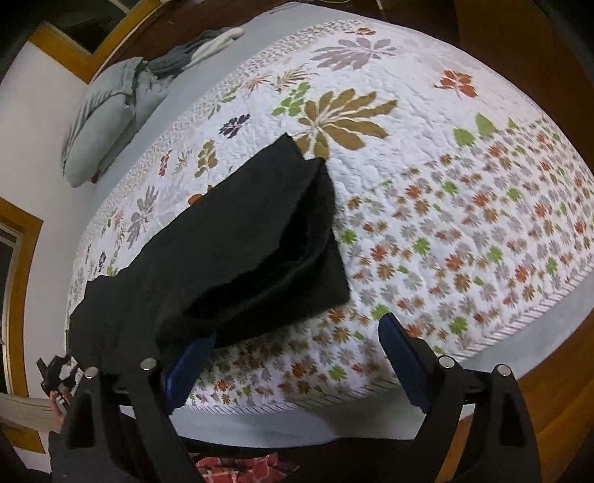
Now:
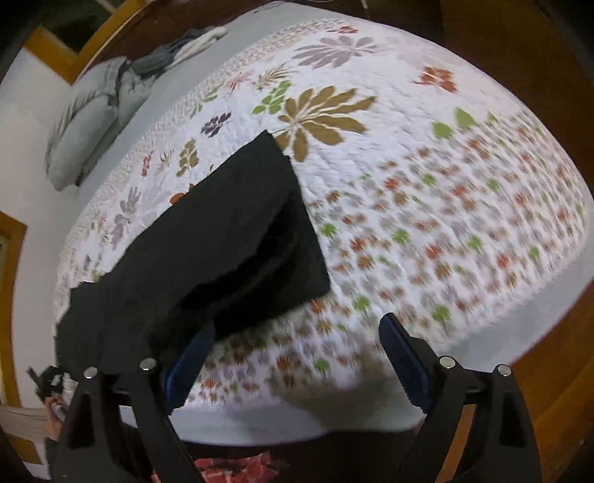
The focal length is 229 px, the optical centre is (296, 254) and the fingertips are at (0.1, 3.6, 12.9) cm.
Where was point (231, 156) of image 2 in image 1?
[251, 158]
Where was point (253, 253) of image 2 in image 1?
[271, 256]
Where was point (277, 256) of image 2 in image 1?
[295, 260]
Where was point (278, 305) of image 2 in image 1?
[296, 311]
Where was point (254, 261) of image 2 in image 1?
[272, 264]
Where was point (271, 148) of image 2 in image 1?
[292, 151]
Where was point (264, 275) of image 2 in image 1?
[283, 279]
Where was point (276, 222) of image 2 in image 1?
[295, 226]
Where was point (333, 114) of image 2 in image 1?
[353, 118]
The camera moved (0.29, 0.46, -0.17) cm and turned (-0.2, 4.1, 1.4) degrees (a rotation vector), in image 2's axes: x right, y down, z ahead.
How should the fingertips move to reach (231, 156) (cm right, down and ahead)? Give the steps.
Same point in image 1: (251, 158)
Lens distortion: small
With the camera's turn undone = (251, 158) rotated by (0.2, -4.1, -1.4) degrees = (231, 157)
Parallax in y = 157 - 156 = 1 px, too small to triangulate
Depth by eye ≈ 27.2 cm
Right of the camera ≈ -8.5 cm
Down from the camera ≈ -12.8 cm
From the fingertips = (right, down, depth) - fingertips = (-8.5, -12.8, 27.2) - (0.1, 3.6, 12.9) = (-8.6, -16.4, 14.3) cm
Would the fingertips close on that exact spot? no
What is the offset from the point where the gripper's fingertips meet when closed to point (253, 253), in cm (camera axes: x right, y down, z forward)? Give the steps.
Same point in image 1: (271, 256)
Lens distortion: small
With the camera's turn undone = (271, 256) rotated by (0.2, -4.1, -1.4) degrees = (254, 256)
Parallax in y = 256 - 253 = 3 px, too small to triangulate
Depth by eye ≈ 21.0 cm
Right of the camera = (x - centre x) × depth / focal length = (253 - 296) × 21.0 / 229 = -3.9 cm
Down from the camera = (y - centre y) × depth / focal length = (253 - 254) × 21.0 / 229 = -0.1 cm
From the fingertips = (right, down, depth) - fingertips = (-3.9, -0.1, 21.0) - (0.1, 3.6, 12.9) = (-4.0, -3.7, 8.1) cm
Would the fingertips close on that exact spot? no
